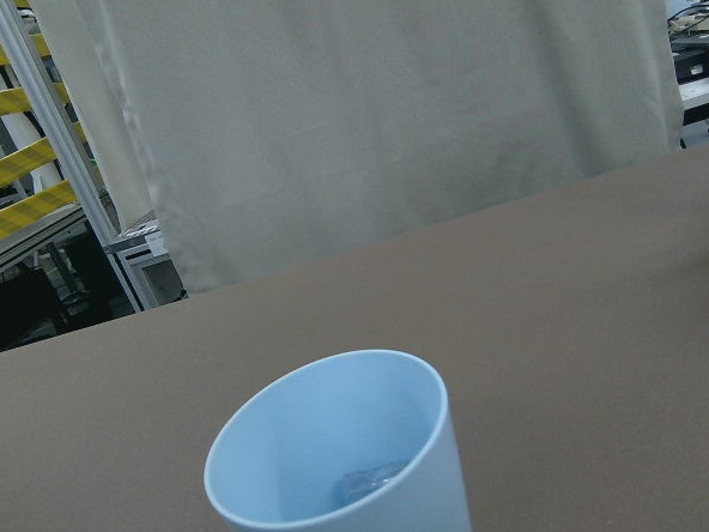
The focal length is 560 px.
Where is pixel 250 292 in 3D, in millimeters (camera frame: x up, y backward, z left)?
(-27, -548, 102)

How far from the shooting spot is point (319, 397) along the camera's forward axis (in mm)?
206

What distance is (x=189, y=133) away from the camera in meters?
1.104

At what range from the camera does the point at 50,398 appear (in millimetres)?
467

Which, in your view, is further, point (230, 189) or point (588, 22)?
point (230, 189)

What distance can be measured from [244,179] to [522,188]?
560mm

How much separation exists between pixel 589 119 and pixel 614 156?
0.283ft

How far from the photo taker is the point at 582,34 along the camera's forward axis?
0.997 metres

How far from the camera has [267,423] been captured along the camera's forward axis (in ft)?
0.649

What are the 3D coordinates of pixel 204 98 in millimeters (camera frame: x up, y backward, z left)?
(327, -1083, 294)

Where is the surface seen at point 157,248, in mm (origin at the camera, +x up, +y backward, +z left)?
(38, -1206, 429)

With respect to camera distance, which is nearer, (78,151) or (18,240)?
(78,151)

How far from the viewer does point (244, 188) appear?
1137 mm

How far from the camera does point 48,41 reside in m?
1.217

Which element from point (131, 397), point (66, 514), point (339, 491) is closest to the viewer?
point (339, 491)

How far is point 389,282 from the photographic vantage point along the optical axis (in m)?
0.465

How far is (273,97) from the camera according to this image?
3.553 ft

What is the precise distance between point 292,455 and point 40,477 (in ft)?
0.809

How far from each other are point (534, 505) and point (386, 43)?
3.175 feet

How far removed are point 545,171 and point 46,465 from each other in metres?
0.989

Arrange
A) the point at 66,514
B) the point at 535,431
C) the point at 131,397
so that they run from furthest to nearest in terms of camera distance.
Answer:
the point at 131,397 > the point at 66,514 > the point at 535,431

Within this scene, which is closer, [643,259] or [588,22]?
[643,259]

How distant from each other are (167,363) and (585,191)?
397 millimetres
